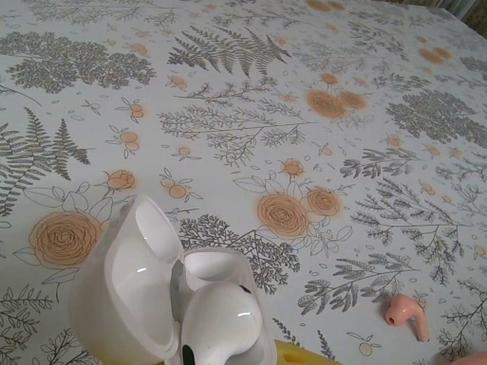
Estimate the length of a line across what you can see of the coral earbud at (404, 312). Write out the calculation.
Physical size: about 2.6 cm
Opposite edges: (389, 304), (427, 325)
Size in the image = sqrt((427 - 389)^2 + (325 - 304)^2) = 43 px
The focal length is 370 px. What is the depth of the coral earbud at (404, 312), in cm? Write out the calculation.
Distance from the camera = focal length * physical size / size in the image = 370 * 2.6 / 43 = 22.4 cm
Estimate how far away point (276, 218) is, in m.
0.267
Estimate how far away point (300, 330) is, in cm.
21.7
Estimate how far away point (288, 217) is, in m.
0.270
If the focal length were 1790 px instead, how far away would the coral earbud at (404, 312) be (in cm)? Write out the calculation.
Distance from the camera = focal length * physical size / size in the image = 1790 * 2.6 / 43 = 108.2 cm
